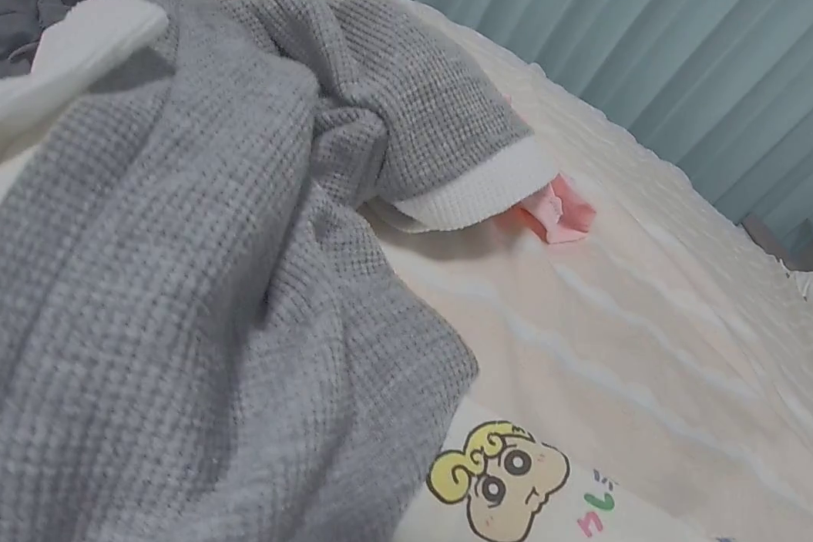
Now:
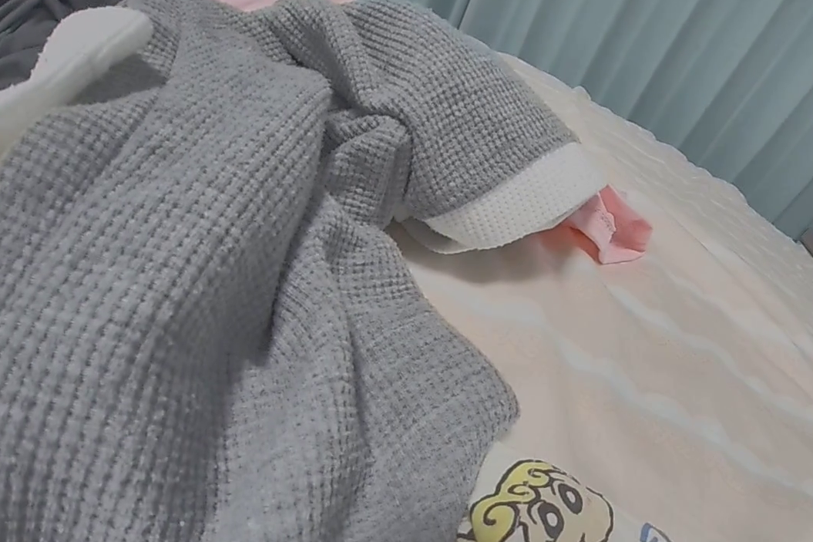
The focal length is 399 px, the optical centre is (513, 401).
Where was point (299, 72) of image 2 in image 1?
[290, 66]
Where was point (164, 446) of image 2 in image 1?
[202, 397]
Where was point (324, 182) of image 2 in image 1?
[311, 169]
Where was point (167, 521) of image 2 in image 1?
[203, 458]
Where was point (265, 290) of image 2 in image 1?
[269, 266]
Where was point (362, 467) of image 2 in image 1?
[351, 414]
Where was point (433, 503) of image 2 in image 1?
[410, 440]
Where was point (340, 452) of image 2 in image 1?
[338, 398]
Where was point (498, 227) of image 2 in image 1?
[459, 212]
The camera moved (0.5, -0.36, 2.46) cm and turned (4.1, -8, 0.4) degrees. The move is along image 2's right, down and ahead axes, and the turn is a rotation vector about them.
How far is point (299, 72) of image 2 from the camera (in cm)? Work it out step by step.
In image 1: (290, 66)
Lens distortion: too large to triangulate
Estimated depth ≈ 9.5 cm
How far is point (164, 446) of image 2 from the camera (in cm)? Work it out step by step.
In image 1: (202, 397)
Lens distortion: too large to triangulate
Estimated depth ≈ 5.4 cm
